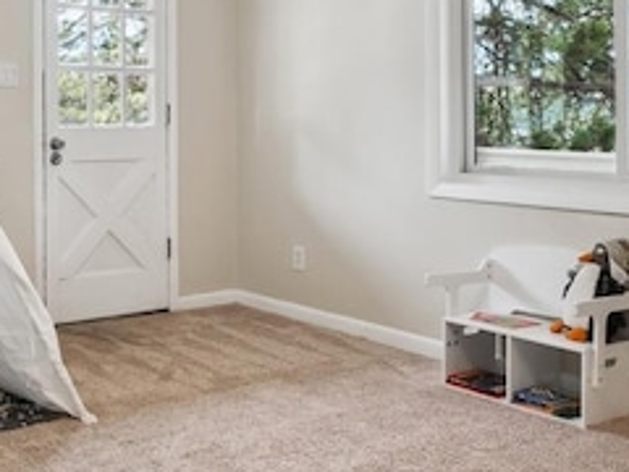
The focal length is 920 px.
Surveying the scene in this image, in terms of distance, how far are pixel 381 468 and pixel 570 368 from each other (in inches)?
45.5

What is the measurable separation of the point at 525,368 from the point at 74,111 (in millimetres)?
2372

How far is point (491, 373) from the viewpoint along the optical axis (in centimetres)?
392

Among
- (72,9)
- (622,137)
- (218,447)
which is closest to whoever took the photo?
(218,447)

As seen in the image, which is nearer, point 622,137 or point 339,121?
point 622,137

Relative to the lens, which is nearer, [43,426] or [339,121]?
[43,426]

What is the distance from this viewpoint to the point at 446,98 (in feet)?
13.7

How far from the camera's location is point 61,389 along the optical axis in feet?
10.3

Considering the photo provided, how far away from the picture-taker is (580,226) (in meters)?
3.74

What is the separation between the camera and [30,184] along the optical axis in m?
4.34

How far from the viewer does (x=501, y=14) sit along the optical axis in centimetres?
410

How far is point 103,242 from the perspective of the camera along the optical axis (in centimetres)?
468

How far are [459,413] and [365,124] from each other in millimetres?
1525

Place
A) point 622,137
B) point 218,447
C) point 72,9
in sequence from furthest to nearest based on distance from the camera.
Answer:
point 72,9 > point 622,137 > point 218,447

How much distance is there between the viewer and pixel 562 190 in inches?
151

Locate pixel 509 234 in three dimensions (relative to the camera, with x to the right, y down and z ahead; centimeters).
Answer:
(76, -2, 396)

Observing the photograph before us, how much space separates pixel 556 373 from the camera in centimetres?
380

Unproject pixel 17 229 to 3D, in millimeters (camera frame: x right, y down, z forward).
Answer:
(-1430, -21, 4313)

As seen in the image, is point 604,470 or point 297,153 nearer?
point 604,470

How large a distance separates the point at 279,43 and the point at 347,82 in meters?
0.56

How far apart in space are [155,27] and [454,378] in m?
2.35

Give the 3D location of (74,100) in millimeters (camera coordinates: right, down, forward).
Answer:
(-1201, -674, 4491)

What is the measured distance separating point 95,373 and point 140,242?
1.21 m
